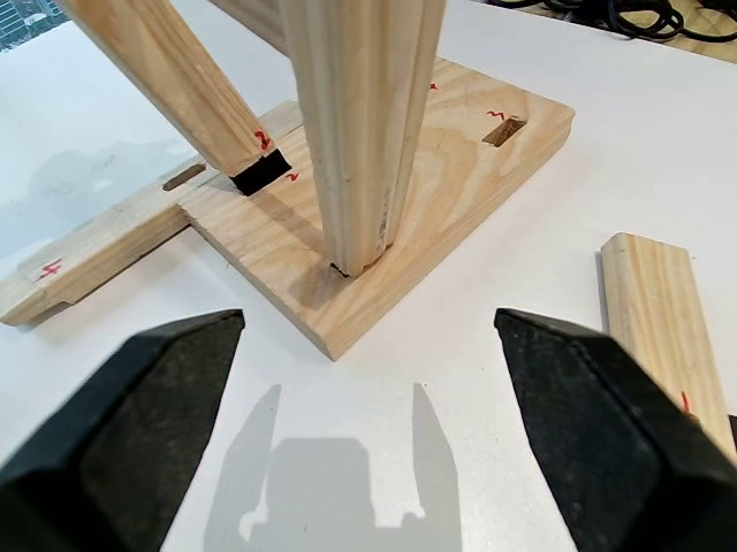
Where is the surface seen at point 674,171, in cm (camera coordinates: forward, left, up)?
(23.7, -20.9, 8.6)

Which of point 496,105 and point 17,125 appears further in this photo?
point 17,125

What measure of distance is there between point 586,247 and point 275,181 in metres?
0.193

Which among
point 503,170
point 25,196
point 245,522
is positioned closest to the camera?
point 245,522

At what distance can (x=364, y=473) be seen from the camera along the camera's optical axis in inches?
6.04

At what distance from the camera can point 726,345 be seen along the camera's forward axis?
17.5 centimetres

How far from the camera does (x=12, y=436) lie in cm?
17.0

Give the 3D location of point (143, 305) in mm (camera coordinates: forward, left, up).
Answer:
(204, 131, -4)

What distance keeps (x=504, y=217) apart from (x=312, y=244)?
12.4cm

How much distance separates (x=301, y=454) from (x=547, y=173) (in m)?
0.236

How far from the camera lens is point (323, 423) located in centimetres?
16.5

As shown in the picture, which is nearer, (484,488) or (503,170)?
(484,488)

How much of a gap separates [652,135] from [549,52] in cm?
13.2

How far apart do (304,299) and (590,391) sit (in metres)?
0.131

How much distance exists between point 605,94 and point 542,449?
0.328m

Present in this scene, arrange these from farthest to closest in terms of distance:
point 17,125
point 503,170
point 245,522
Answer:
point 17,125 > point 503,170 > point 245,522

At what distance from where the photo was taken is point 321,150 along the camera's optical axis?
0.111 meters

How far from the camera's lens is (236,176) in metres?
0.206

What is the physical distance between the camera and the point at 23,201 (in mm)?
256

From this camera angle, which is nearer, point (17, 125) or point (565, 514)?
point (565, 514)

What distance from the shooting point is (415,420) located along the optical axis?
16.4 cm

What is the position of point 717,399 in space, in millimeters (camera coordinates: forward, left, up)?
(141, -144, -42)

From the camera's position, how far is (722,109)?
10.64 inches
